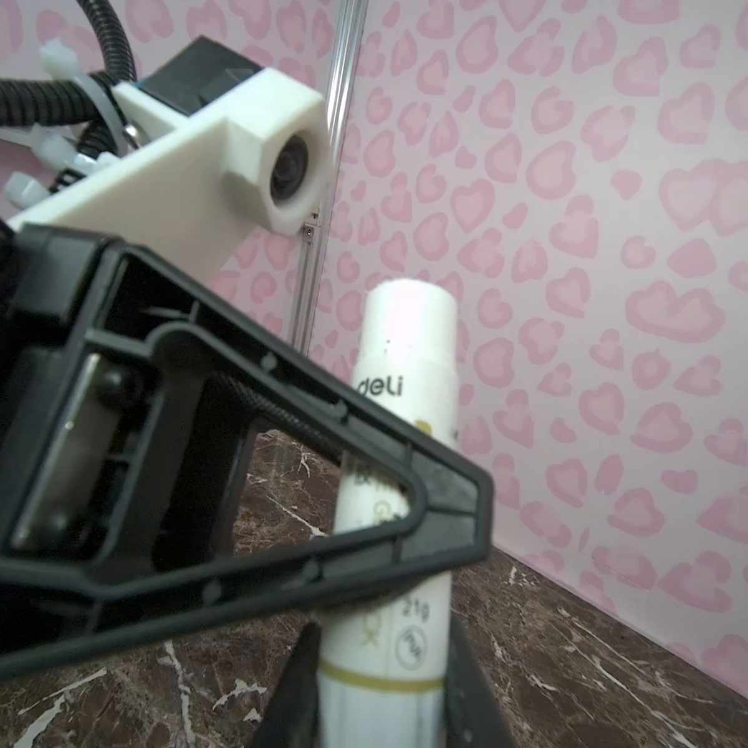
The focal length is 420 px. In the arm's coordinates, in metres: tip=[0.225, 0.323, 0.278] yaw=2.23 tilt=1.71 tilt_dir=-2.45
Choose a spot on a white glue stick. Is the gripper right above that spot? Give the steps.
White glue stick: at (381, 668)
Spot straight below the gripper: (371, 615)
Offset right in the picture ≈ 0.000 m
Offset up in the picture ≈ -0.021 m
Picture right, in the arm's axes = (cos(yaw), sin(yaw)) = (cos(2.23), sin(2.23)) = (-0.612, 0.790)
Picture up, in the arm's axes = (-sin(yaw), cos(yaw)) = (-0.790, -0.612)
Move = offset right * picture right + offset up * picture up = 0.000 * (-0.612, 0.790) + (-0.021) * (-0.790, -0.612) = (0.017, 0.013) m
Target = tip + move = (0.225, 0.323) + (0.017, 0.013) = (0.242, 0.336) m
Distance to move = sqrt(0.017^2 + 0.013^2) = 0.021 m
Lined up (within 0.02 m)? 0.021 >= 0.02, so no
